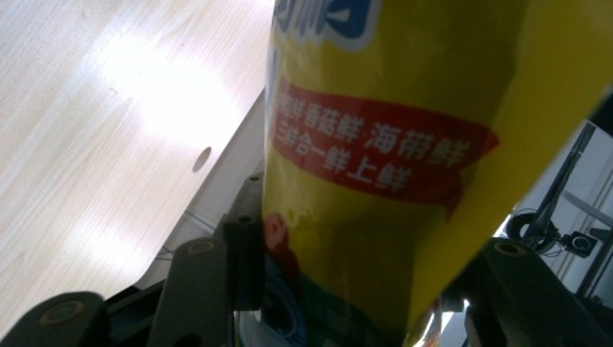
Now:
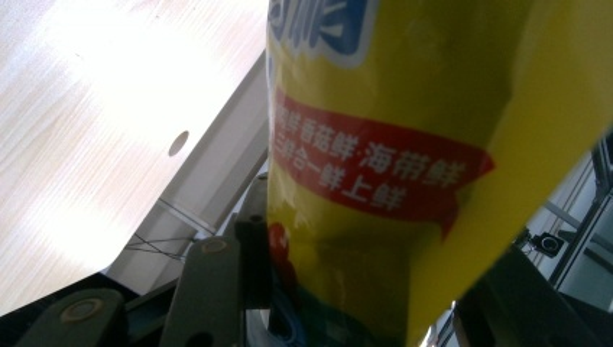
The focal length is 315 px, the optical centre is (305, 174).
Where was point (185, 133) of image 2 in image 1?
[208, 149]
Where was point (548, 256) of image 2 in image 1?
[580, 256]
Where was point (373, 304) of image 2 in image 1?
moved
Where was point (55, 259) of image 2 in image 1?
[93, 276]
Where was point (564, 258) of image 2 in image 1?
[598, 258]
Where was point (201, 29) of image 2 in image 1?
[222, 51]
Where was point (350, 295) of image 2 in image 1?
moved
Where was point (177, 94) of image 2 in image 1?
[200, 114]
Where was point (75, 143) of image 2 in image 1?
[111, 168]
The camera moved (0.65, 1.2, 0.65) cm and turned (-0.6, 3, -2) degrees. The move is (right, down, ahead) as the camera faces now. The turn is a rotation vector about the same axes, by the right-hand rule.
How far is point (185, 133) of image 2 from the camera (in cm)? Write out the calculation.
Match in image 1: (208, 149)
Lens distortion: small
With the camera's turn undone = (208, 149) rotated by (0.6, -3, 2) degrees = (191, 141)
Disparity in y = 141 - 133 = 8 px, too small to triangulate
Depth by eye ≈ 49.9 cm
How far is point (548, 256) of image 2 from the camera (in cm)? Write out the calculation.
Match in image 1: (580, 256)
Lens distortion: small
With the camera's turn undone = (580, 256) rotated by (0.6, -3, 2) degrees = (549, 258)
Disparity in y = 258 - 256 = 2 px, too small to triangulate
Depth by eye ≈ 253.7 cm
